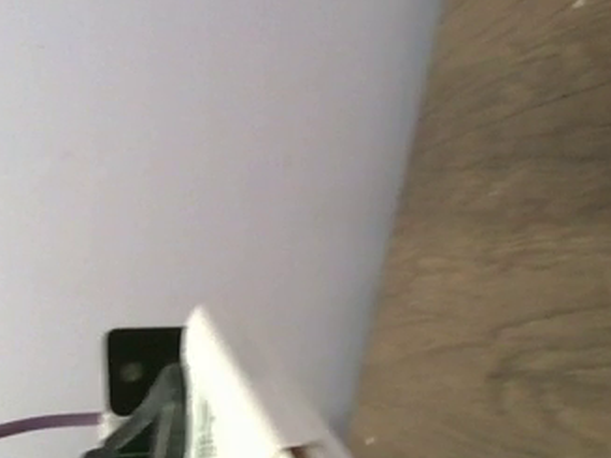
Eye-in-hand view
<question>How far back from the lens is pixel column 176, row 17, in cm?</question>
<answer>That's 69.9 cm.</answer>
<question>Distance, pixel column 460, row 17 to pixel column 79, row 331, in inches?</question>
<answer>About 17.4 in apart.</answer>
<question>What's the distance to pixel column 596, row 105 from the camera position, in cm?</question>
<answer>Its depth is about 45.5 cm.</answer>
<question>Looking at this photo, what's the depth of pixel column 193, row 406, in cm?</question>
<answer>Around 20.8 cm.</answer>
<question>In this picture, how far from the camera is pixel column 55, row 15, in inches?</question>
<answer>That's 26.1 in.</answer>
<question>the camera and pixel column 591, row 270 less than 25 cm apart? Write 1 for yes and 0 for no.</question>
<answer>0</answer>
